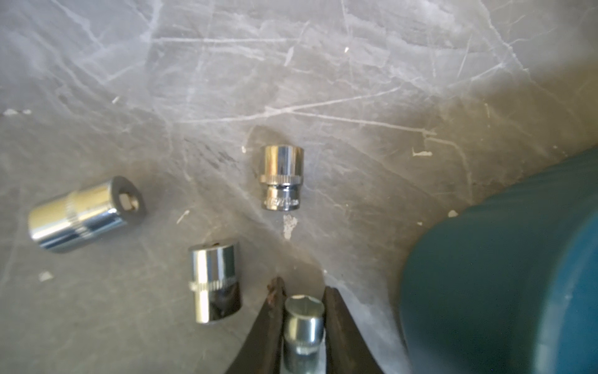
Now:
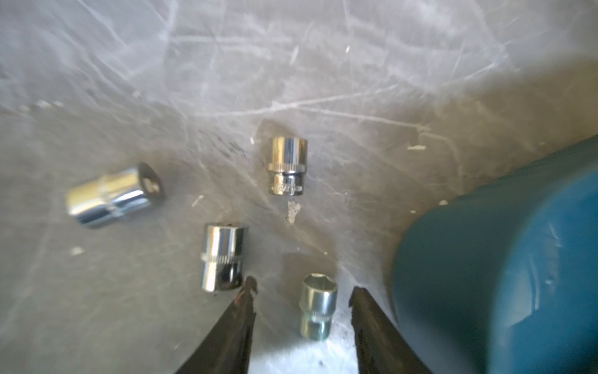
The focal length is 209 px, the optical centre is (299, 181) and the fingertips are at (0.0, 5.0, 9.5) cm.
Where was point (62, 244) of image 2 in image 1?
[29, 268]
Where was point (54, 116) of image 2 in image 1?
[22, 125]
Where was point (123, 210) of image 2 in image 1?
[94, 231]
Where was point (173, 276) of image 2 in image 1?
[156, 302]
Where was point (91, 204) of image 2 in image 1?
[57, 226]
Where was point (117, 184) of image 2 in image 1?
[87, 202]
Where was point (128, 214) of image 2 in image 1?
[100, 235]
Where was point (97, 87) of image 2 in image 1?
[72, 93]
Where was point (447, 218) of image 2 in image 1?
[457, 231]
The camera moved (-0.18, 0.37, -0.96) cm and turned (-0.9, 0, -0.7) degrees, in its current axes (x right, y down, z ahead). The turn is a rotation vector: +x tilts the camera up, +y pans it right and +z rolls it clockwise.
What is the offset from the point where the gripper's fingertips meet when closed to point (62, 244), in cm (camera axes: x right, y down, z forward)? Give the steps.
Same point in image 1: (29, 268)
Lens distortion: small
Corrected for the turn = (29, 268) rotated by (0.9, 0, 0.7) degrees = (30, 261)
Shift in x = 30 - 62 = -32 px
Pixels from centre = 30 - 299 = -269 px
Depth = (focal length * move right - pixels from centre * move ahead) / shift = (209 * (-0.18) - (-269) * (-0.96)) / (-32) = (-37.62 - 258.24) / (-32) = -295.86 / (-32) = 9.2 cm
Right of the camera ≈ -10.4 cm
Down from the camera ≈ 2.6 cm
Offset = (right, down, depth) - fingertips = (-10.4, 2.6, 9.2) - (0.0, 5.0, 9.5) = (-10.4, -2.4, -0.3) cm
Between the fingers? no
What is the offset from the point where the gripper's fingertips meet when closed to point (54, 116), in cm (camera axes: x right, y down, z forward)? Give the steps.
Same point in image 1: (22, 125)
Lens distortion: small
Corrected for the turn = (22, 125) rotated by (0.9, 0, 0.7) degrees = (21, 118)
Shift in x = 21 - 54 = -33 px
Pixels from centre = 21 - 299 = -278 px
Depth = (focal length * move right - pixels from centre * move ahead) / shift = (209 * (-0.18) - (-278) * (-0.96)) / (-33) = (-37.62 - 266.88) / (-33) = -304.5 / (-33) = 9.2 cm
Right of the camera ≈ -10.9 cm
Down from the camera ≈ -2.7 cm
Offset = (right, down, depth) - fingertips = (-10.9, -2.7, 9.2) - (0.0, 5.0, 9.5) = (-10.9, -7.7, -0.3) cm
Between the fingers? no
